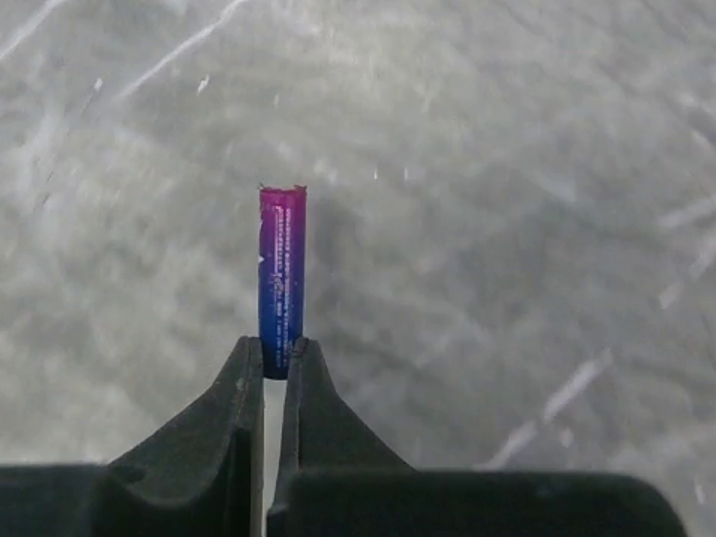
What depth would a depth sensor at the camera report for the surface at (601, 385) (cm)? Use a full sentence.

The surface at (601, 385) is at a depth of 17.2 centimetres.

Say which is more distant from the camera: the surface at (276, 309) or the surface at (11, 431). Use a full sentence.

When the surface at (276, 309) and the surface at (11, 431) are compared by camera distance, the farther is the surface at (11, 431).

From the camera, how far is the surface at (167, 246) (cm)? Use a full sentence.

In camera coordinates, the surface at (167, 246) has a depth of 17.6 centimetres.

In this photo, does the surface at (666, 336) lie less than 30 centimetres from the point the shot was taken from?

Yes

